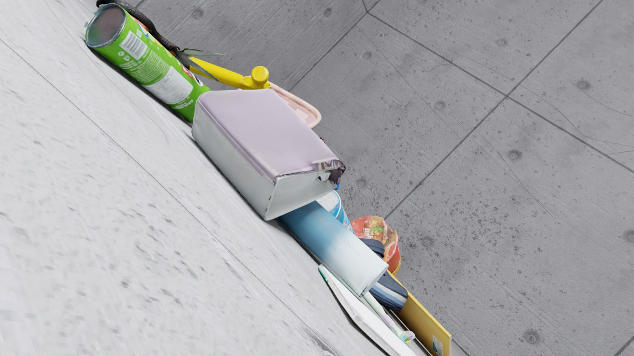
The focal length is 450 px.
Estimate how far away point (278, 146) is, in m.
0.615
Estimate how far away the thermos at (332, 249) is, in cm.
69.1
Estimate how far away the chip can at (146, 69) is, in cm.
69.7
